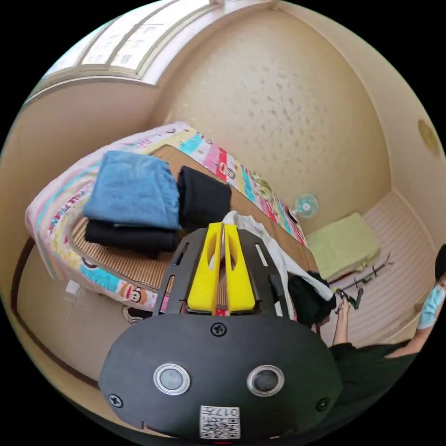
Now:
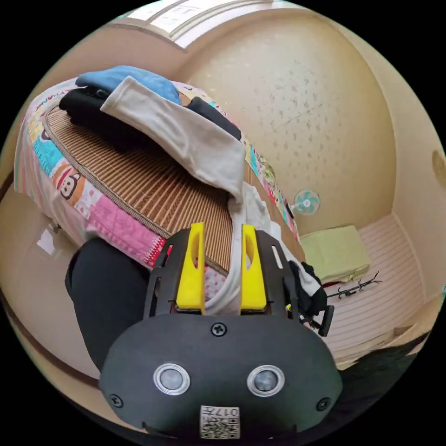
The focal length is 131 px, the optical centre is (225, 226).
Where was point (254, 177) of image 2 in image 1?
[250, 204]
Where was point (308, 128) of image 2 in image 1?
[292, 135]
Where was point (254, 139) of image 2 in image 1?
[243, 158]
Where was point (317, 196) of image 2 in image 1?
[314, 197]
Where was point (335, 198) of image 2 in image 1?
[333, 192]
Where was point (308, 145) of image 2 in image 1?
[295, 151]
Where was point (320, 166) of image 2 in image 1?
[312, 167]
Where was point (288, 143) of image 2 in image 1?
[276, 154]
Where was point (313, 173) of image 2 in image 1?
[306, 176]
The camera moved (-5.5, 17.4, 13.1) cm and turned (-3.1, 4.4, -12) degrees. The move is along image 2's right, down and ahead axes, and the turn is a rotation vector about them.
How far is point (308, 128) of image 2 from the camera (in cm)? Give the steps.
Same point in image 1: (292, 135)
Lens distortion: too large to triangulate
Depth by eye: about 112.2 cm
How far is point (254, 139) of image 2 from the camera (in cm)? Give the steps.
Same point in image 1: (243, 158)
Lens distortion: too large to triangulate
Depth by eye: about 135.4 cm
